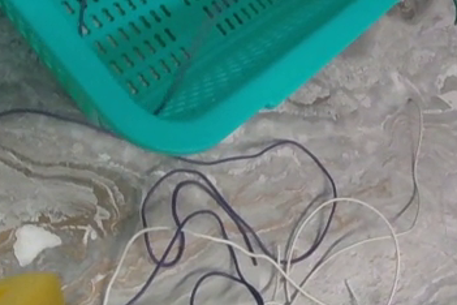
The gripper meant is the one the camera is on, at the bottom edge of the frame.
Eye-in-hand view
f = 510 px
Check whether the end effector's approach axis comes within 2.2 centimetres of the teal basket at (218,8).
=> nope
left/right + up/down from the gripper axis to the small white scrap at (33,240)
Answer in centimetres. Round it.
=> left: 12 centimetres and down: 9 centimetres
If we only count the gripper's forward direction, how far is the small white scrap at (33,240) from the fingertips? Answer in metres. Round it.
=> approximately 0.13 metres
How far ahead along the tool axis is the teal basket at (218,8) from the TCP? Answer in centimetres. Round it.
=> approximately 28 centimetres
